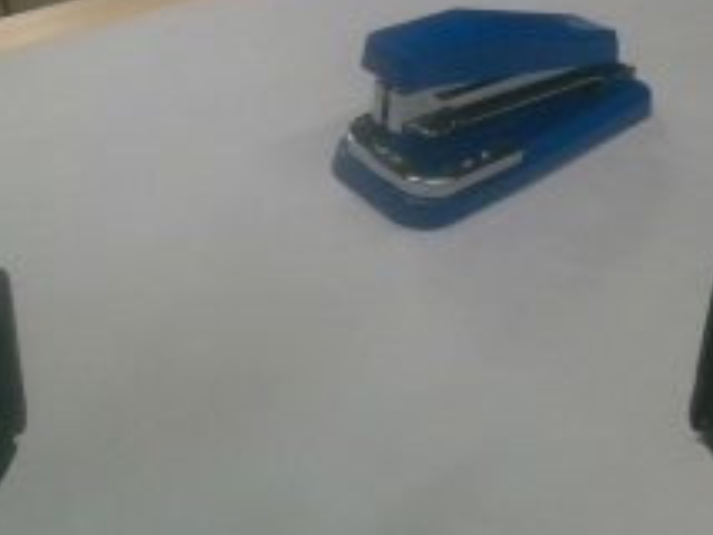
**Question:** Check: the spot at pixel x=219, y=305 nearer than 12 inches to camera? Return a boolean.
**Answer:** True

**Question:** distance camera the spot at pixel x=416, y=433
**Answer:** 7.6 inches.

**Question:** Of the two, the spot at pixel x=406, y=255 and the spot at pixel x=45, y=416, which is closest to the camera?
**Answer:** The spot at pixel x=45, y=416.

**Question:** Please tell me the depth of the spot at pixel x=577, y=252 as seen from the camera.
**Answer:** 9.7 inches.

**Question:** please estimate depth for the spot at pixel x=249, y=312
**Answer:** 8.8 inches.

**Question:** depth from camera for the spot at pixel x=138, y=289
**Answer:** 9.0 inches.

